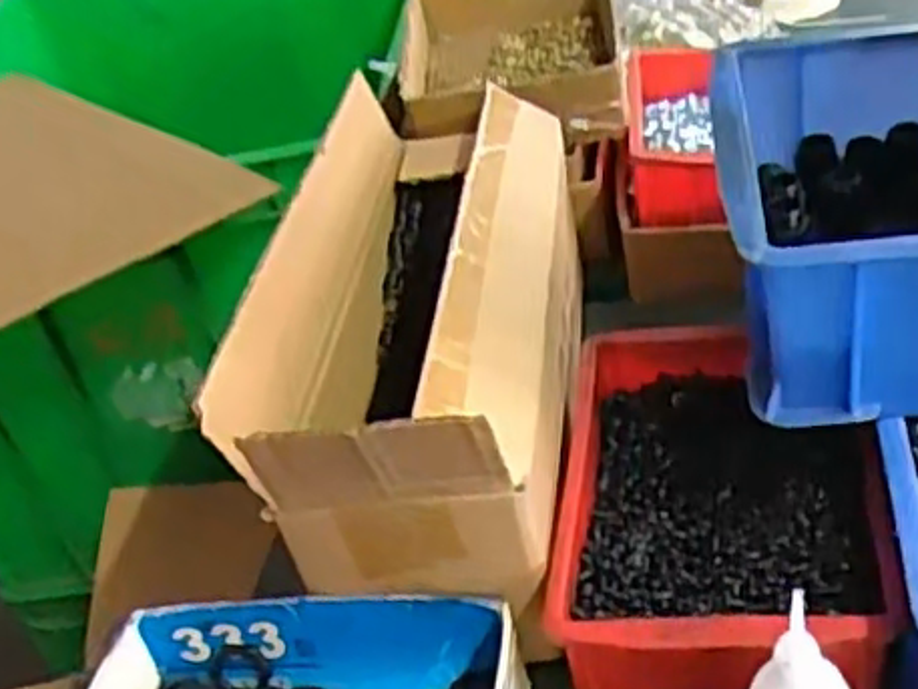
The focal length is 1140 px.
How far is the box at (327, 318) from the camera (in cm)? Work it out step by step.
Edges: (358, 72), (354, 594)
Physical size ≈ 25.2 cm
Apparent size = √((358 - 354)² + (594 - 72)²) = 522 px
Depth = focal length · physical size / apparent size = 1140 · 25.2 / 522 = 55.0 cm
